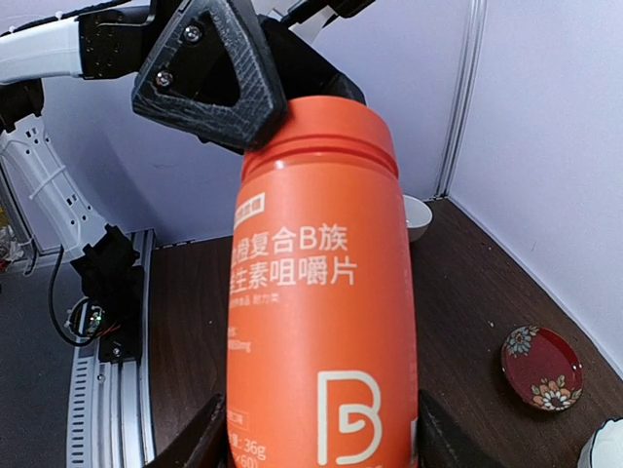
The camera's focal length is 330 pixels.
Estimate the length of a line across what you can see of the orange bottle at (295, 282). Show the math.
Actual size ≈ 4.6 cm
Edges: (231, 282), (411, 282)
Apparent size = 411 - 231 = 180 px
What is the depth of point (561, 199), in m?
0.511
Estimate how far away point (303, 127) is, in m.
0.085
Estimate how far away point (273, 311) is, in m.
0.070
